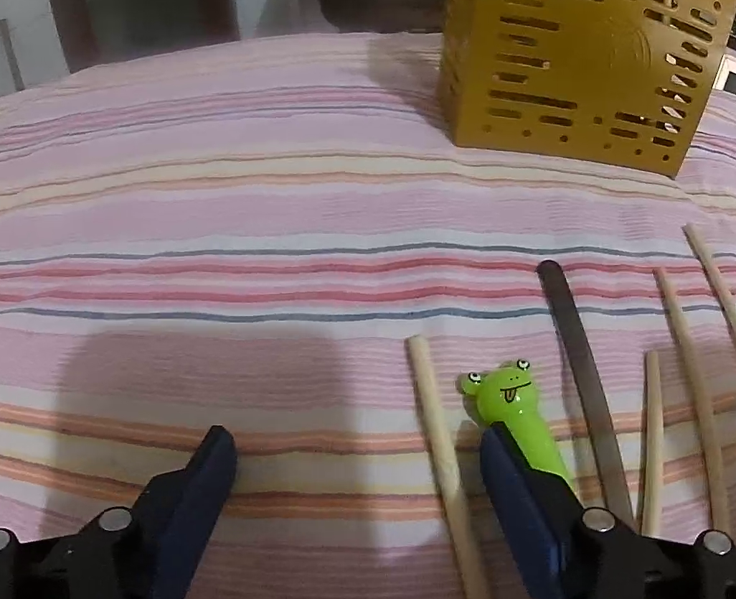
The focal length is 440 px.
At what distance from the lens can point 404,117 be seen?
0.234 meters

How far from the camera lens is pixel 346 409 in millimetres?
125

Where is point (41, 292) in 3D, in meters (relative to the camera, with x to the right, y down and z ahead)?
(-0.136, -0.005, 0.148)

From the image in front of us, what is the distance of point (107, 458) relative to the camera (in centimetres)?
11.0

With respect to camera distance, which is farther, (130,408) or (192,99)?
(192,99)

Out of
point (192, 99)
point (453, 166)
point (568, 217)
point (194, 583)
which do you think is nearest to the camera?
point (194, 583)

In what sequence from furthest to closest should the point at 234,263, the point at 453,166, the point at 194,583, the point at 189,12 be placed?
the point at 189,12 → the point at 453,166 → the point at 234,263 → the point at 194,583

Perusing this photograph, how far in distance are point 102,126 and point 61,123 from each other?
51 millimetres

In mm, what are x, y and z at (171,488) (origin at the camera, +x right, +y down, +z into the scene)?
(-41, 39, 80)

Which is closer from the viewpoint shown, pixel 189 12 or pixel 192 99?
pixel 192 99

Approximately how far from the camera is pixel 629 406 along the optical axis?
0.125 meters

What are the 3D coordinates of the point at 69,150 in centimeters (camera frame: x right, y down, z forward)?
(-18.4, -9.5, 21.9)

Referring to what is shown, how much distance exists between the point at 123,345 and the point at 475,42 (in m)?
0.197

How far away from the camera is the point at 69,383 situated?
4.90 inches

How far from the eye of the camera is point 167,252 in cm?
16.3

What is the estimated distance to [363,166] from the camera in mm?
200

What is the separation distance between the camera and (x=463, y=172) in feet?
0.656

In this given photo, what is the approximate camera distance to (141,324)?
14.1 centimetres

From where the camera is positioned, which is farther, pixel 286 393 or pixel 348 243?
pixel 348 243

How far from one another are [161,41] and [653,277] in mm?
1616

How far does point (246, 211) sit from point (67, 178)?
12.1 centimetres

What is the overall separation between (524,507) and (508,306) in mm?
82

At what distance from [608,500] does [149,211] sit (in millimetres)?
207
